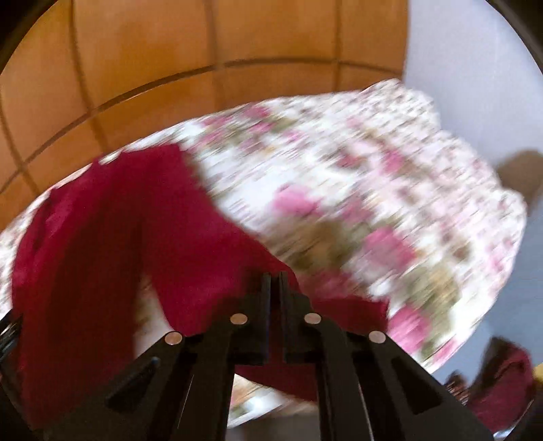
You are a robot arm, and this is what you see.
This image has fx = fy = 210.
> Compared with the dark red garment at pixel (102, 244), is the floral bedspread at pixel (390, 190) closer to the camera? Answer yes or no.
no
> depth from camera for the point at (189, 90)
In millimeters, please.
Maybe 452 millimeters.
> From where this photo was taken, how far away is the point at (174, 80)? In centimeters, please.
Roughly 41.3 centimeters.
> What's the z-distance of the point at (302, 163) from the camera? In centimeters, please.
Roughly 32.4 centimeters.
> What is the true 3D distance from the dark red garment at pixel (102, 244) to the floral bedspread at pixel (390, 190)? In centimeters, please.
They're about 41.7 centimeters apart.
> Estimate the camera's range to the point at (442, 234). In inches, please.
I'd estimate 8.5 inches.
